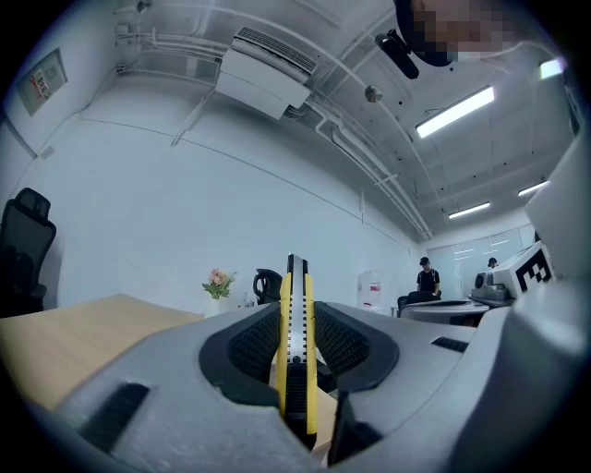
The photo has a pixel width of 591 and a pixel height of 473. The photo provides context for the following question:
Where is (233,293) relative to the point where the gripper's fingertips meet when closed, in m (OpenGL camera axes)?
(-0.483, -0.411, -0.865)

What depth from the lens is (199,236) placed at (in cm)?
94.0

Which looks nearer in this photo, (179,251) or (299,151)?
(179,251)

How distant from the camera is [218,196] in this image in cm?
108.4

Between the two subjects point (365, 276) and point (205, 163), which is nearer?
point (205, 163)

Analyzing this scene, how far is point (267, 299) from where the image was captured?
2.256 ft

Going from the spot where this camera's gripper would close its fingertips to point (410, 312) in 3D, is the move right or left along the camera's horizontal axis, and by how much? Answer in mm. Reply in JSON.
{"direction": "right", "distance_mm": 124}

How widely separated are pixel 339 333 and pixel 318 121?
8.848ft

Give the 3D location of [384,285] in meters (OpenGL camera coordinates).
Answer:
(1.569, -0.908, -2.112)

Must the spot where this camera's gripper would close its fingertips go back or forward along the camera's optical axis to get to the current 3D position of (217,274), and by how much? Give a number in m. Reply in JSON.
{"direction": "forward", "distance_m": 0.479}

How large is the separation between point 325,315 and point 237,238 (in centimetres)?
112.6

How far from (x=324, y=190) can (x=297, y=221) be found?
692 mm

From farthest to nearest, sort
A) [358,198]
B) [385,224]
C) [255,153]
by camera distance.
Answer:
[385,224]
[358,198]
[255,153]

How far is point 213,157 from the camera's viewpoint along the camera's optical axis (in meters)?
1.12

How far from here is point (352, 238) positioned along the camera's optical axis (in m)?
1.90

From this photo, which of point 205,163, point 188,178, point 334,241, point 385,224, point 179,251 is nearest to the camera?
point 179,251

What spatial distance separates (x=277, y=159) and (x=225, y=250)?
118.7cm

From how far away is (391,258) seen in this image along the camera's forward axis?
251.3cm

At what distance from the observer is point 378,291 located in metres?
1.52

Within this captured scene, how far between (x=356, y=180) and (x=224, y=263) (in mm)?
2574

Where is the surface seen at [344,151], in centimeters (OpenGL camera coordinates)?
(67.6, 111.1, -166.6)

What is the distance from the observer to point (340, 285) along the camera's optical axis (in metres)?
1.56

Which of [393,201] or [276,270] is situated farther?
[393,201]

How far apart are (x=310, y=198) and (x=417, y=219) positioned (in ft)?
10.81

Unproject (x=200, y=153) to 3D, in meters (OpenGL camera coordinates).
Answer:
(-0.882, 0.747, -1.060)

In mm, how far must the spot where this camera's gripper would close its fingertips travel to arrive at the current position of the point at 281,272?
1166

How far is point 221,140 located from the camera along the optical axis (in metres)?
1.20
